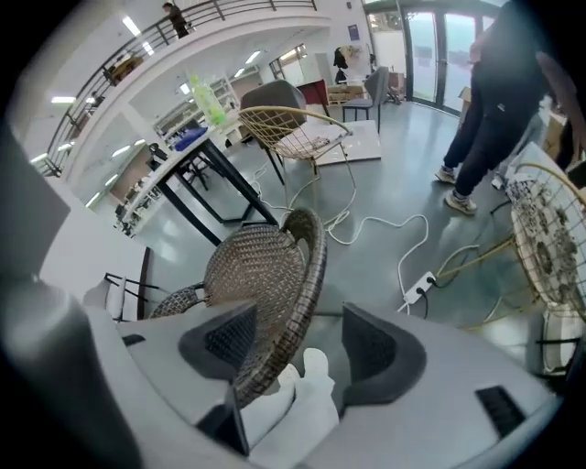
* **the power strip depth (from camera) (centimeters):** 55.8
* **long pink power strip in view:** False.
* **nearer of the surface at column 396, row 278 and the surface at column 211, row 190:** surface at column 396, row 278
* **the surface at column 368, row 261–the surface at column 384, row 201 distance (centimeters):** 47.3
